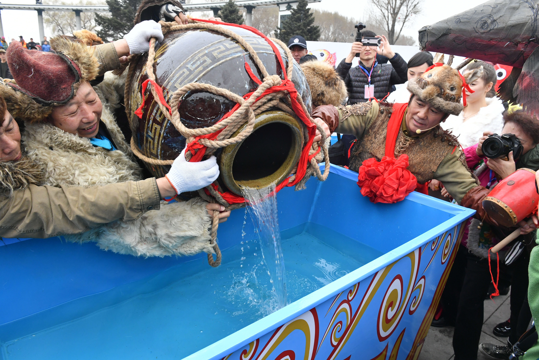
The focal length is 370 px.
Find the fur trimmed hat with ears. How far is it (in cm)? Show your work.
Location: (443, 86)
Opposite edges: (408, 90), (480, 76)
Apparent span = √((480 - 408)² + (90 - 76)²) = 73 px
Physical span ≈ 30.9 cm
Depth = focal length × physical span / apparent span = 370 × 30.9 / 73 = 156.6 cm
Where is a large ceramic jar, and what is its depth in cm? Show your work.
Location: (209, 107)
Opposite edges: (142, 58), (298, 155)
Apparent span = √((298 - 142)² + (155 - 58)²) = 184 px
Physical span ≈ 55.9 cm
Depth = focal length × physical span / apparent span = 370 × 55.9 / 184 = 112.4 cm
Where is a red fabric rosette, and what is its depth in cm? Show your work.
Location: (386, 179)
Opposite edges: (357, 180), (416, 178)
Apparent span = √((416 - 357)² + (180 - 178)²) = 59 px
Physical span ≈ 27.2 cm
Depth = focal length × physical span / apparent span = 370 × 27.2 / 59 = 170.6 cm
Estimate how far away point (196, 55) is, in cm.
109.8
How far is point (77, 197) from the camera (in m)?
1.101
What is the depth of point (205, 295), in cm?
157.1
